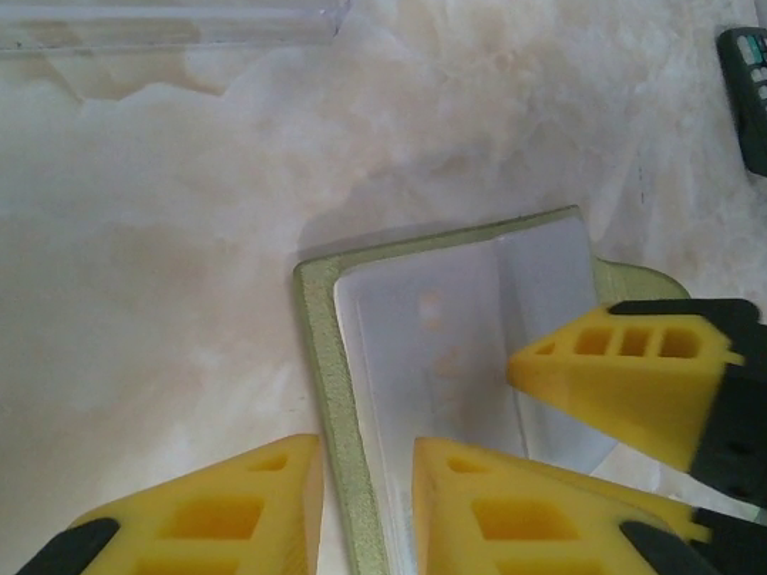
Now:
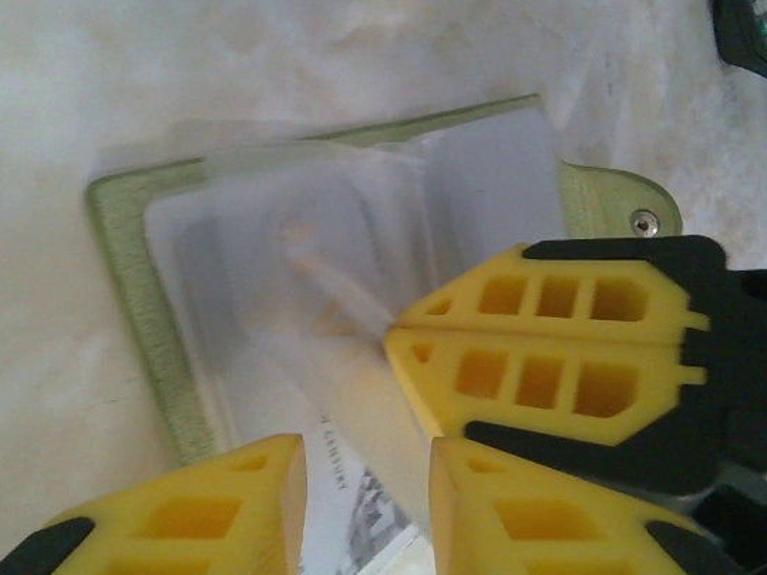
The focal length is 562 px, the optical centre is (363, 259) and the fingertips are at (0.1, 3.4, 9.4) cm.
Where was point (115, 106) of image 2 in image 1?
[309, 215]
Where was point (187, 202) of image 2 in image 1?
[357, 279]
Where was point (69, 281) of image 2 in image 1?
[279, 327]
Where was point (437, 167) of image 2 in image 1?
[506, 262]
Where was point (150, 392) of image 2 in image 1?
[317, 406]
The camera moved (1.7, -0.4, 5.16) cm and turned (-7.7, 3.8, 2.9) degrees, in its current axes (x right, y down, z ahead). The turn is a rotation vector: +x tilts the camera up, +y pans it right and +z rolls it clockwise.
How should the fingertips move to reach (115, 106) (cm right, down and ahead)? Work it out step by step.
In image 1: (309, 215)
Lens distortion: small
With the camera's turn undone = (309, 215) rotated by (7.7, -3.8, -2.9) degrees = (265, 141)
Shift in x = 265 - 115 = 150 px
Pixels from centre = 265 - 363 = -98 px
Depth = (focal length * move right - pixels from centre * move ahead) / shift = (562 * 1.7 - (-98) * 5.16) / 150 = (955.4 - (-505.68)) / 150 = 1461.08 / 150 = 9.7 cm
Right of the camera = (x - centre x) * depth / focal length = (115 - 363) * 9.7 / 562 = -4.3 cm
Down from the camera = (y - centre y) * depth / focal length = (106 - 259) * 9.7 / 562 = -2.6 cm
From the fingertips = (right, down, depth) - fingertips = (-4.3, -2.6, 9.7) - (0.1, 3.4, 9.4) = (-4.4, -6.0, 0.3) cm
Between the fingers? no
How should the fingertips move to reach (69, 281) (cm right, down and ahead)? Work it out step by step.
In image 1: (279, 327)
Lens distortion: small
With the camera's turn undone = (279, 327) rotated by (7.7, -3.8, -2.9) degrees = (243, 257)
Shift in x = 243 - 69 = 174 px
Pixels from centre = 243 - 363 = -120 px
Depth = (focal length * move right - pixels from centre * move ahead) / shift = (562 * 1.7 - (-120) * 5.16) / 174 = (955.4 - (-619.2)) / 174 = 1574.6 / 174 = 9.0 cm
Right of the camera = (x - centre x) * depth / focal length = (69 - 363) * 9.0 / 562 = -4.7 cm
Down from the camera = (y - centre y) * depth / focal length = (281 - 259) * 9.0 / 562 = 0.4 cm
From the fingertips = (right, down, depth) - fingertips = (-4.7, 0.4, 9.0) - (0.1, 3.4, 9.4) = (-4.8, -3.0, -0.4) cm
Between the fingers? no
